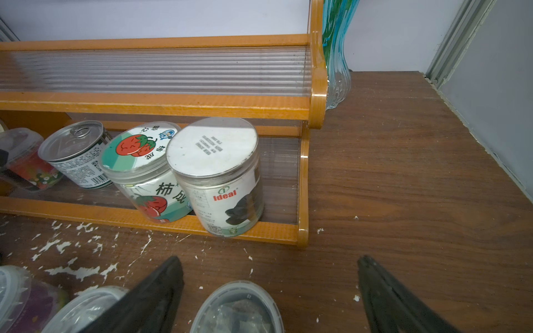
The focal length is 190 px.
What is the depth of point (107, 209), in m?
0.25
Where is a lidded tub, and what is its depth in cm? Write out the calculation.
Location: (236, 308)
Endpoints: (201, 306), (277, 306)
Apparent size = 277 - 201 = 76 px
Real size ≈ 5.9 cm
Distance = focal length * real size / apparent size = 190 * 5.9 / 76 = 14.8 cm
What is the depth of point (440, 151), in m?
0.31
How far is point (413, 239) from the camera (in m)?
0.23
